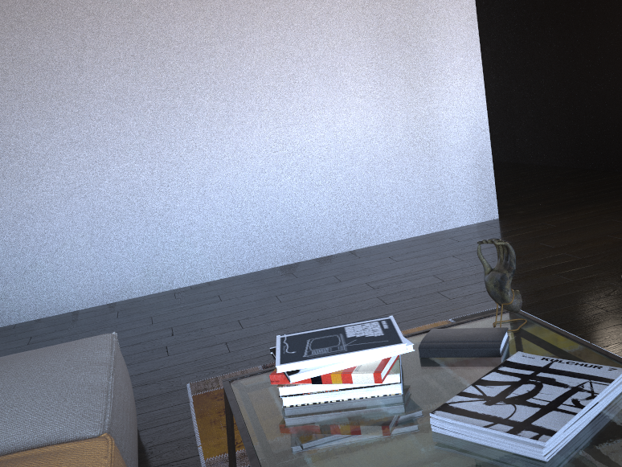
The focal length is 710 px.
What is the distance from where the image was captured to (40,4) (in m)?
4.06

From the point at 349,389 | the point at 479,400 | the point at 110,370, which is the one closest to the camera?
the point at 479,400

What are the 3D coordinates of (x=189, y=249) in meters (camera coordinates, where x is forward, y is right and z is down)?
(4.45, -0.76, 0.10)

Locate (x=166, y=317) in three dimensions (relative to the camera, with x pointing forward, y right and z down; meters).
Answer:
(3.84, -0.78, 0.45)

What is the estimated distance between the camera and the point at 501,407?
1211mm

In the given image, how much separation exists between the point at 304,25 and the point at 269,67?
0.34m

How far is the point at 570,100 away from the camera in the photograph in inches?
253

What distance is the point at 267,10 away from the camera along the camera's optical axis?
14.3 feet

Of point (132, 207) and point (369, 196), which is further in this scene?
point (369, 196)

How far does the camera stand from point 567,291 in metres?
3.14

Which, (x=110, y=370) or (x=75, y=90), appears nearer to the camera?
(x=110, y=370)

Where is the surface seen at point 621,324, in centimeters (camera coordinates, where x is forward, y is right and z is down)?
(266, 117, 34)

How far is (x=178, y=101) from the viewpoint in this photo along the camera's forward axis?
431 centimetres

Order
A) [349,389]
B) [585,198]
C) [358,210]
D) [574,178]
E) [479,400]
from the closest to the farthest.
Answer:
[479,400] < [349,389] < [358,210] < [585,198] < [574,178]

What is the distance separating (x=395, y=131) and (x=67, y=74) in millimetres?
2030

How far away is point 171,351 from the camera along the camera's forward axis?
128 inches

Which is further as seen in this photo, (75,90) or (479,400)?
(75,90)

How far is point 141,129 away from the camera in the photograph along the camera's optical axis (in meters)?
4.29

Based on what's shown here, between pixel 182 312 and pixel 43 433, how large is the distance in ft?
7.36

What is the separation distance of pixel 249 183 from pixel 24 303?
154 cm

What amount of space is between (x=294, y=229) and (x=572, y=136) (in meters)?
3.24

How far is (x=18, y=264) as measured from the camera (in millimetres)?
4224

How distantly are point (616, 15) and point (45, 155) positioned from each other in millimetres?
4370
